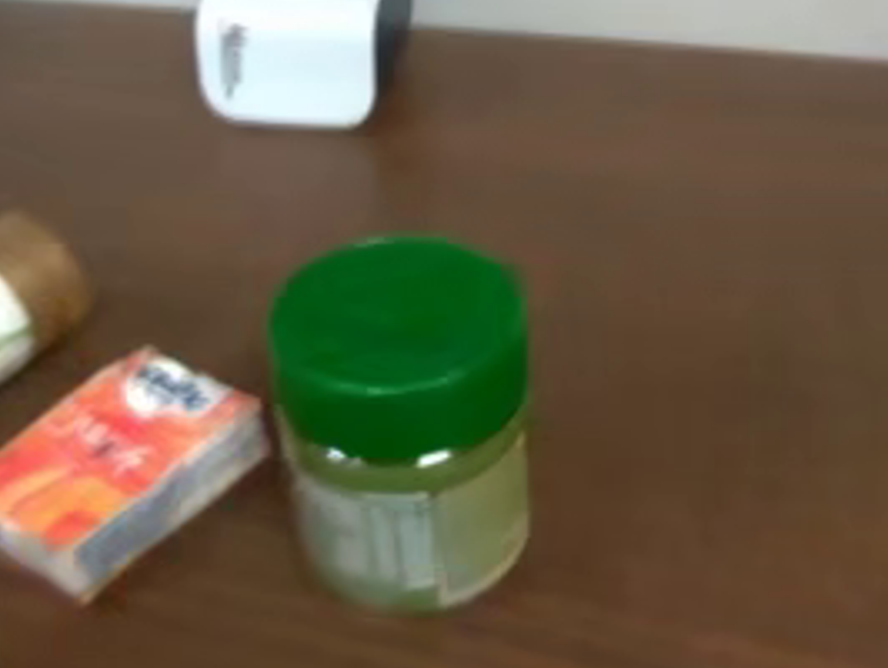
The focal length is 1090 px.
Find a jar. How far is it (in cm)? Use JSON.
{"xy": [402, 325], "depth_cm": 27.0}
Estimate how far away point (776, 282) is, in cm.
42.6
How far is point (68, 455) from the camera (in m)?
0.315
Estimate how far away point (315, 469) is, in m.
0.272
